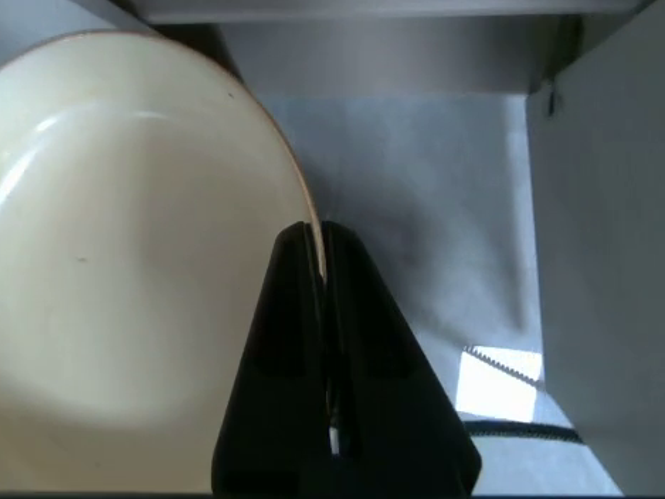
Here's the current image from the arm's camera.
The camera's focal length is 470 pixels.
> The spot at (472, 133) is how far from the camera? Measure in cm. Leave out the unit.
76.0
> Along the viewing direction, how far away is the spot at (430, 217)? Measure in cm. Leave out the unit.
78.1
> Would you say the spot at (478, 38) or the spot at (338, 175) is farther from the camera?
spot at (338, 175)
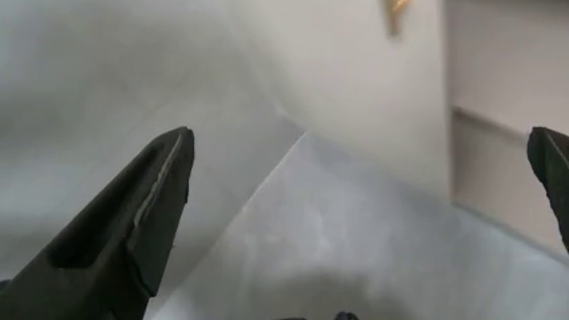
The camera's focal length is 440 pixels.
> The spot at (327, 252) is how far from the camera? Measure in cm. Leave out the unit.
95.6
> Along the viewing direction, how far away is the spot at (12, 87)? Measure in cm. Leave out the unit.
60.5
> Would you say the spot at (226, 217) or the spot at (72, 35) is farther from the camera?
spot at (226, 217)
